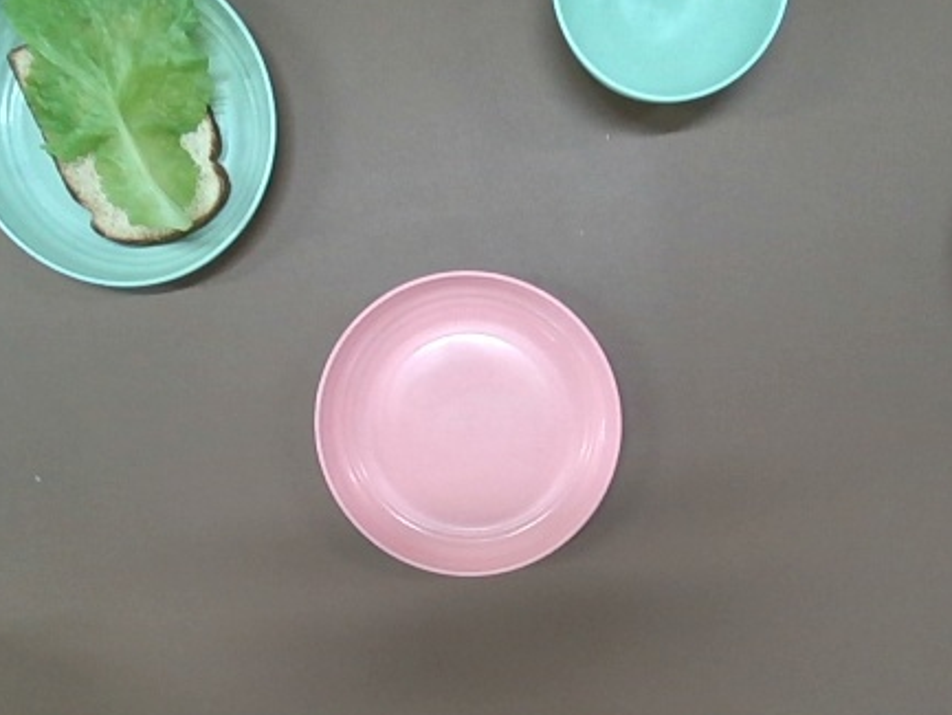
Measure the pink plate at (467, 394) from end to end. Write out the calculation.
Real size ≈ 19.7 cm
Edges: (317, 424), (621, 424)
Apparent size = 621 − 317 = 304 px
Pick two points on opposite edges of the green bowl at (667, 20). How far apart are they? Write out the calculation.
Real size ≈ 12.6 cm
Edges: (559, 20), (779, 20)
Apparent size = 779 − 559 = 220 px
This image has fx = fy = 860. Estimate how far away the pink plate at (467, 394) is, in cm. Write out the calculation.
Depth = focal length × real size ÷ apparent size = 860 × 19.7 ÷ 304 = 55.7 cm
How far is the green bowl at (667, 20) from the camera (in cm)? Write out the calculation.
Depth = focal length × real size ÷ apparent size = 860 × 12.6 ÷ 220 = 49.3 cm
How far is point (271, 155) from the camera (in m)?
0.53
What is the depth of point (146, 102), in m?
0.52
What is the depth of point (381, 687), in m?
0.61
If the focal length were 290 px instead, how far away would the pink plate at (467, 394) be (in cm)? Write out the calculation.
Depth = focal length × real size ÷ apparent size = 290 × 19.7 ÷ 304 = 18.8 cm
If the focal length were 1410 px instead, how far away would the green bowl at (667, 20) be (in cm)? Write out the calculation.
Depth = focal length × real size ÷ apparent size = 1410 × 12.6 ÷ 220 = 80.8 cm
